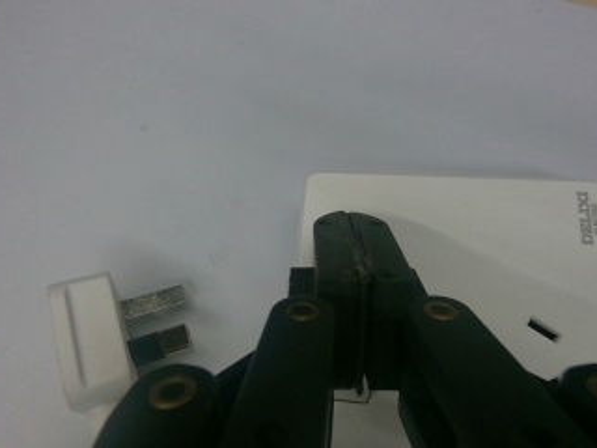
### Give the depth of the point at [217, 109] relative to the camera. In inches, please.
About 6.4 inches from the camera.

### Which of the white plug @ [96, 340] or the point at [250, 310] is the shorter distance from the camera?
The white plug @ [96, 340] is in front.

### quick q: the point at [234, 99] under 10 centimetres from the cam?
no

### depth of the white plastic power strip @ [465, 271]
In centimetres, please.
I'd say 10.5 centimetres.

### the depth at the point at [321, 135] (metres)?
Depth: 0.151 metres.

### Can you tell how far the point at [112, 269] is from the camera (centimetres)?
About 15.4 centimetres from the camera.

